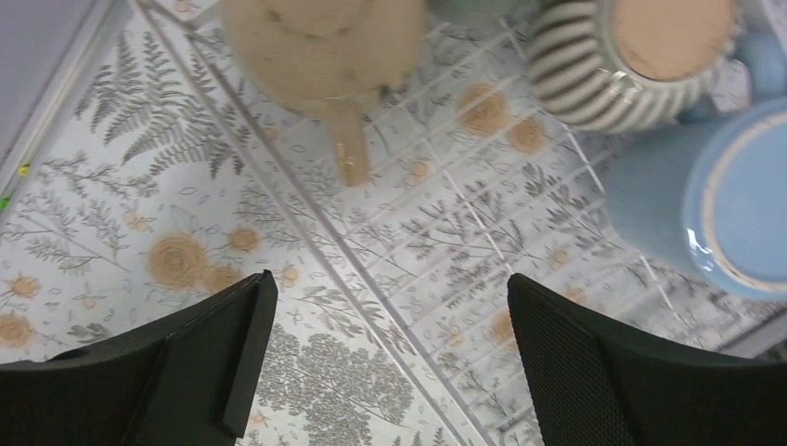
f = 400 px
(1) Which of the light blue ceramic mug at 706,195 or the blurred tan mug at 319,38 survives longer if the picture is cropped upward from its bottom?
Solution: the blurred tan mug
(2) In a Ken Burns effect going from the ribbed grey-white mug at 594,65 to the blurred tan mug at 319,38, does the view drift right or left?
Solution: left
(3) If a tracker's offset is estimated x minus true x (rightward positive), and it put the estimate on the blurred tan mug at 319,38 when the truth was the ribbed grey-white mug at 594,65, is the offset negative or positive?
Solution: negative
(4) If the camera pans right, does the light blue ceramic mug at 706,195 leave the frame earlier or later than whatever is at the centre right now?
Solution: later
